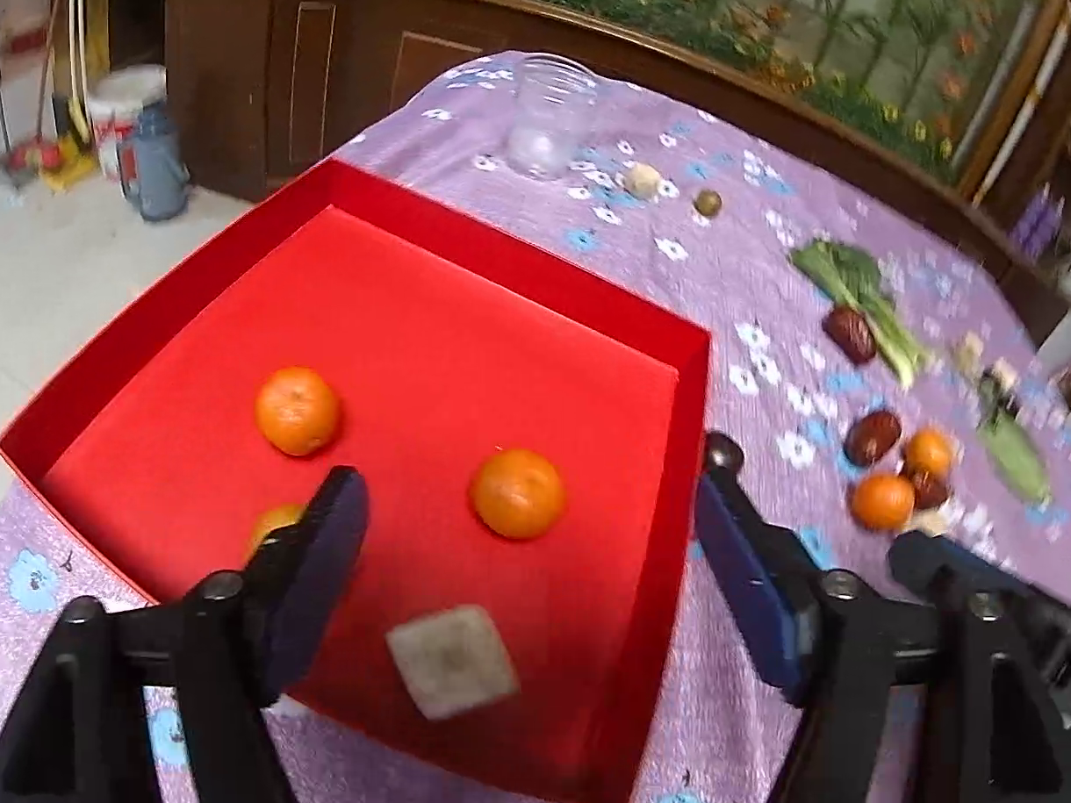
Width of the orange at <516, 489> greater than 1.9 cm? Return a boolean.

true

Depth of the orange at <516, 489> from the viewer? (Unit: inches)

Depth: 7.4 in.

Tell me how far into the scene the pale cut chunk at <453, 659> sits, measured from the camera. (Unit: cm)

Looks like 13.0 cm.

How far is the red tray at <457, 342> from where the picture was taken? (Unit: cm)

I'd say 26.3 cm.

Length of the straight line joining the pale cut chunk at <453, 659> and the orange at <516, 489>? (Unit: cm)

I get 6.9 cm.

